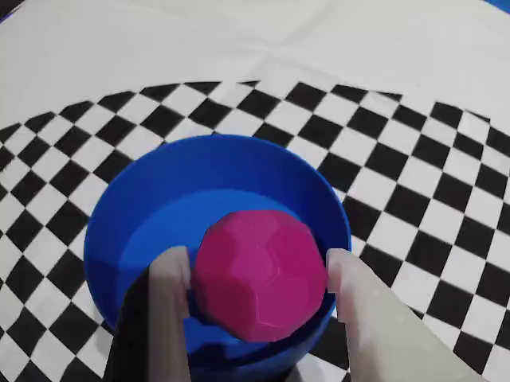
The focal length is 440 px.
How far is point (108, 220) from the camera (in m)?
0.17
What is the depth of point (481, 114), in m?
0.26
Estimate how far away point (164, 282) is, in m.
0.10
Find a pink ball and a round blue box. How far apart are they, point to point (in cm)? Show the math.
Pink ball: at (260, 274), depth ~ 10.8 cm
Round blue box: at (144, 192), depth ~ 19.1 cm
Offset across the image ~ 6.2 cm
Depth offset = 19.1 - 10.8 = 8.3 cm
Distance = sqrt(offset across the image**2 + depth offset**2) = sqrt(6.2**2 + 8.3**2) = 10.4 cm
